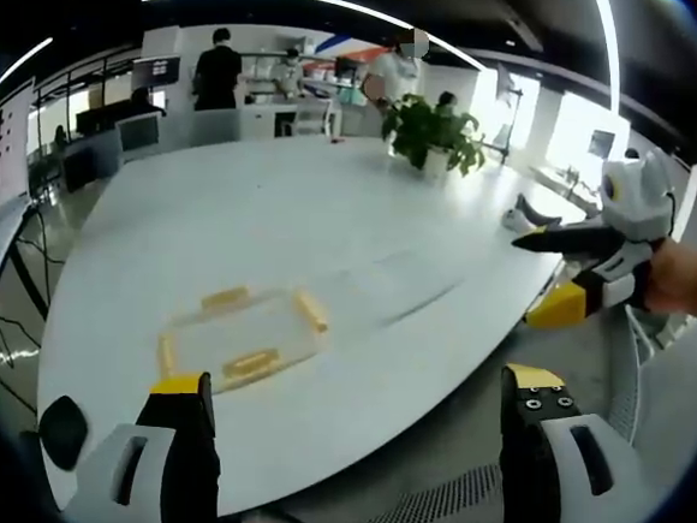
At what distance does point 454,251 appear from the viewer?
18.88 inches

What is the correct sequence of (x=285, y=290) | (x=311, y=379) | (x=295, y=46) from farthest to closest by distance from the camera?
1. (x=295, y=46)
2. (x=285, y=290)
3. (x=311, y=379)

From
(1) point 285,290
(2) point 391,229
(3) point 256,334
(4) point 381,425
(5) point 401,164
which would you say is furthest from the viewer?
(5) point 401,164

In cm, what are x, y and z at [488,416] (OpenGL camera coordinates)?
(15.3, -17.4, -21.4)

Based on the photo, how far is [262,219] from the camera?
1.560 ft

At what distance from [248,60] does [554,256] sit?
5036 mm

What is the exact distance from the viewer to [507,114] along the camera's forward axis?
1630 mm

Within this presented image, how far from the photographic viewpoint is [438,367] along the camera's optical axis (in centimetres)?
27.1

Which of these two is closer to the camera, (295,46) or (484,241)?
(484,241)

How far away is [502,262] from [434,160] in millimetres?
438

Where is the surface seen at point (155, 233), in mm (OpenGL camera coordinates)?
(-376, 50, -390)

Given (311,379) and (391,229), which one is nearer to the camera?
(311,379)

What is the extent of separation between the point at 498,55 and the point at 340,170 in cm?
540.7

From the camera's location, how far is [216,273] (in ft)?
1.124

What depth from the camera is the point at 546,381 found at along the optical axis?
0.075 m

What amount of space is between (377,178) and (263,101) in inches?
173.42

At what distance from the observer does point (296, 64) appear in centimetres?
348.4

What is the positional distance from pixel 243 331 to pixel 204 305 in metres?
0.059

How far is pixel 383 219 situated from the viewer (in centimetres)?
54.3

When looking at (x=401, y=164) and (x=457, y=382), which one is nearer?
(x=457, y=382)

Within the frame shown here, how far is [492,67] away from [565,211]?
200.38 inches

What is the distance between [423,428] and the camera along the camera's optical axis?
0.211 meters

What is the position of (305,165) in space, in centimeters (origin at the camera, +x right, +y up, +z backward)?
(-14.0, 31.0, -78.0)
